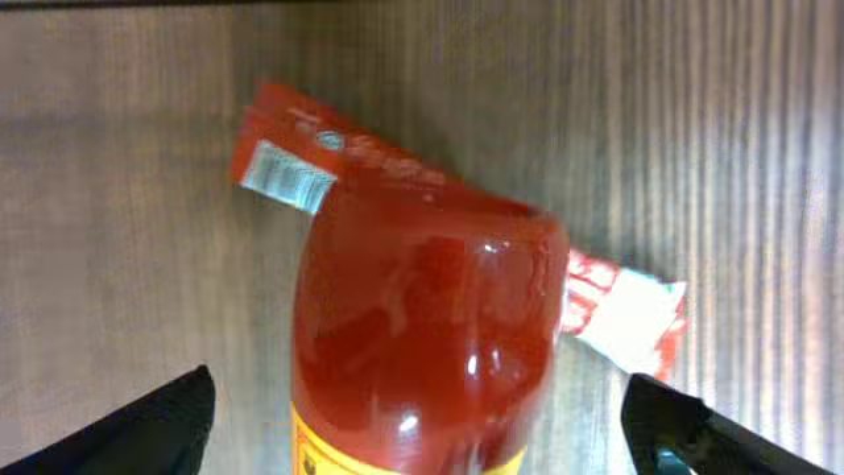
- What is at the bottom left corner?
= A black gripper finger
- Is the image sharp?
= No, the picture is rather blurry, especially around the background and edges.
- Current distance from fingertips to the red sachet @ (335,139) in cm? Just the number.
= 7.4
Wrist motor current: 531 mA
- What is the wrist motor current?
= 531 mA
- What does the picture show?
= A glossy red object with a yellow band is held above a wood-grain surface where a red packet lies, with dark gripper fingers at the lower edges.
